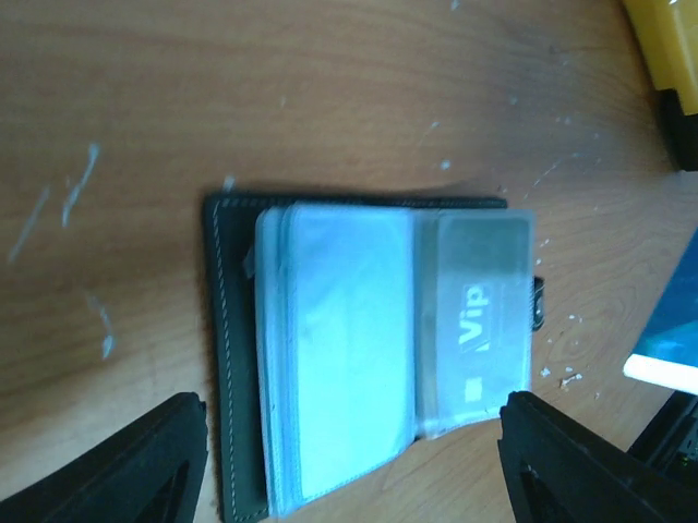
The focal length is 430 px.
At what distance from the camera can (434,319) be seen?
0.173 metres

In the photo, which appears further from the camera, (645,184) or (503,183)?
(645,184)

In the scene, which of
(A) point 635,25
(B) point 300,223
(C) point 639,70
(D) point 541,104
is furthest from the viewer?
(C) point 639,70

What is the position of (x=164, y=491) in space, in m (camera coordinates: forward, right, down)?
(0.080, -0.034, 0.043)

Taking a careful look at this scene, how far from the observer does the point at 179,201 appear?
0.388 ft

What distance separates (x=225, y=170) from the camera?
12.6 cm

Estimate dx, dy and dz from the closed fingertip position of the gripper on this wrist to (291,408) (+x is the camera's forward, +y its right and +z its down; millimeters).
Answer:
(36, -18, 10)

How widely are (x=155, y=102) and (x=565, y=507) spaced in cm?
12.7

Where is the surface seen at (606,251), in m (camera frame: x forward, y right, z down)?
(0.316, 0.195, -0.009)

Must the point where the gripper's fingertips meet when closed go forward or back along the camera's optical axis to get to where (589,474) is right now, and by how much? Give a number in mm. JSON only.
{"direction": "back", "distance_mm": 34}

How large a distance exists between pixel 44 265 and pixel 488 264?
0.156 m

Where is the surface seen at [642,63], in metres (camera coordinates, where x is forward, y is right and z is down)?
(0.339, 0.239, -0.160)

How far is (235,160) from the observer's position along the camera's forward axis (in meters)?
0.128

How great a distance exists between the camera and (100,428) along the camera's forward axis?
0.357ft

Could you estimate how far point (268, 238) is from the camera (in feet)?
0.403

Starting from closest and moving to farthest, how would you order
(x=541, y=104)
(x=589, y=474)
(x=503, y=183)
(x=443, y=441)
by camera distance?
(x=589, y=474), (x=443, y=441), (x=503, y=183), (x=541, y=104)

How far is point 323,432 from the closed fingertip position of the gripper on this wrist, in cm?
5.1

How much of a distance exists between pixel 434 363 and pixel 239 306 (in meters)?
0.088

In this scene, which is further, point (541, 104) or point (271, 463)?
point (541, 104)

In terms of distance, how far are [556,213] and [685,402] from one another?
397 mm

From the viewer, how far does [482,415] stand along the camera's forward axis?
0.622ft

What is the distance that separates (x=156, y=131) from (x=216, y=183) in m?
0.021

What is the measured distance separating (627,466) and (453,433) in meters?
0.155

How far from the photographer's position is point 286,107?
138mm

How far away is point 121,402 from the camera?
11.2 centimetres

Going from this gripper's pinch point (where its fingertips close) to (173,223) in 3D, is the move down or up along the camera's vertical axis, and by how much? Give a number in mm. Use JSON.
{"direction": "up", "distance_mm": 46}

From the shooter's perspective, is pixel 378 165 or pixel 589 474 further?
pixel 378 165
